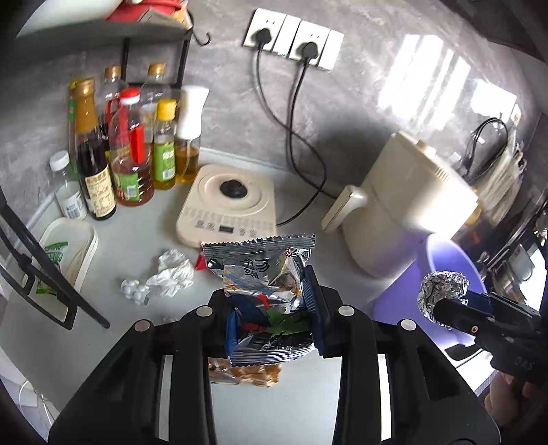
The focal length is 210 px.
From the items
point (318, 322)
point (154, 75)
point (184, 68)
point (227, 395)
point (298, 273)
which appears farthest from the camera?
point (184, 68)

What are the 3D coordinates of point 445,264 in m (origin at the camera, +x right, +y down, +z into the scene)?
(0.320, 0.084, 0.290)

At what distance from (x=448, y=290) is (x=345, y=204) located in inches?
10.23

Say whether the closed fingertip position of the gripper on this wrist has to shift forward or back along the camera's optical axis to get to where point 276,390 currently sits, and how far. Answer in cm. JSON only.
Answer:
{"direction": "forward", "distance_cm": 7.2}

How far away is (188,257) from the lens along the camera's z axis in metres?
0.309

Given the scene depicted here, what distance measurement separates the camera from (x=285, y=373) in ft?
0.729

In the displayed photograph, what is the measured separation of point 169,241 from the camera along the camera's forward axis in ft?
1.038

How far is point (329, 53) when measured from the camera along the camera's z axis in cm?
29.6

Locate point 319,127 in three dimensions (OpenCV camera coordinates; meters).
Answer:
(0.097, -0.198, 0.414)

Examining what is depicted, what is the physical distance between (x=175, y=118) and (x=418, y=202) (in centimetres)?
45.0

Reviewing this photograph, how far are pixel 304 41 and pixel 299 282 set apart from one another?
1.326 feet

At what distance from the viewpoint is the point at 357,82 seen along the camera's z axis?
337 mm

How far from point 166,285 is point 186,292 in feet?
0.100

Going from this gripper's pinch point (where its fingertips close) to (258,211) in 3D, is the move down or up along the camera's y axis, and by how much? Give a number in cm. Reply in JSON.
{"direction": "up", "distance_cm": 5.0}

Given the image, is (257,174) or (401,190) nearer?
(401,190)

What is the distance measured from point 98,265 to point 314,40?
0.532m

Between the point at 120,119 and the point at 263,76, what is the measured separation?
0.273m

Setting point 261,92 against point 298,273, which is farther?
point 261,92

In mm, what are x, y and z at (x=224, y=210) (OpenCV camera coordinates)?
(-87, -16, 366)

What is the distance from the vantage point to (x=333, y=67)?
322mm

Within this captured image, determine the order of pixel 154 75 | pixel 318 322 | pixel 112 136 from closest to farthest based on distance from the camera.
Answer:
pixel 318 322 < pixel 112 136 < pixel 154 75

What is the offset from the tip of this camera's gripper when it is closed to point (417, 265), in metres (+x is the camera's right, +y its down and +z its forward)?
(0.193, 0.026, 0.101)

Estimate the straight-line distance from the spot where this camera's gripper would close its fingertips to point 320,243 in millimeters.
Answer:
298

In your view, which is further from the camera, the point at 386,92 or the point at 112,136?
the point at 386,92

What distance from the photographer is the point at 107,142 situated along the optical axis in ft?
0.852

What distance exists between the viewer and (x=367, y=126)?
40.3 cm

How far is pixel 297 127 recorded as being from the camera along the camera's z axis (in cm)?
41.7
